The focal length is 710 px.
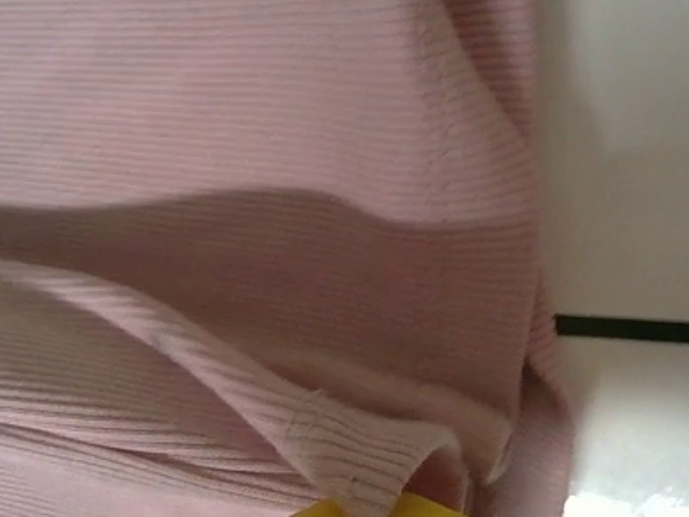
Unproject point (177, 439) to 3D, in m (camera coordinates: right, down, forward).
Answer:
(-0.029, 0.032, 0.123)

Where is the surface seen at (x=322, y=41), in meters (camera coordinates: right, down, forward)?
(-0.004, -0.040, 0.132)

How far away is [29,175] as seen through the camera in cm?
16.2

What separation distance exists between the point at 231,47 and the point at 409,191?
4.7 centimetres

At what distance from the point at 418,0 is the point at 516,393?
2.76 inches

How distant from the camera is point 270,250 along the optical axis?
0.142 m

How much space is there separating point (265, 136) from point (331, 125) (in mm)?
14

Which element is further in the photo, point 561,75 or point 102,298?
point 102,298

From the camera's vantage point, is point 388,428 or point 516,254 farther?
point 516,254

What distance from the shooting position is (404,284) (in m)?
0.131

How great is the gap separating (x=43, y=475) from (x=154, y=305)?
0.048 metres

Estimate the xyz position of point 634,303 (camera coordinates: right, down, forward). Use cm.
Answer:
(4.9, 0.8, 11.9)

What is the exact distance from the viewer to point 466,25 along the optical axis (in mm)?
121

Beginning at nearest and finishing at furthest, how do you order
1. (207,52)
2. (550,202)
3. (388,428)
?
(388,428)
(550,202)
(207,52)

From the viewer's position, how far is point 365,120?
0.129 metres

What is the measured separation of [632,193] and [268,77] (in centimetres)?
7.1

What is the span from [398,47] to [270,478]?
7.7 centimetres

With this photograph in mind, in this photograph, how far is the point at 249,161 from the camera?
5.58 inches

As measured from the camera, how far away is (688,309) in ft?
0.381

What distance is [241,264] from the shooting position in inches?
5.68

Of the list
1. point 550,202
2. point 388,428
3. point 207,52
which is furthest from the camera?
point 207,52

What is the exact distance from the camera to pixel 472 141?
0.121 m
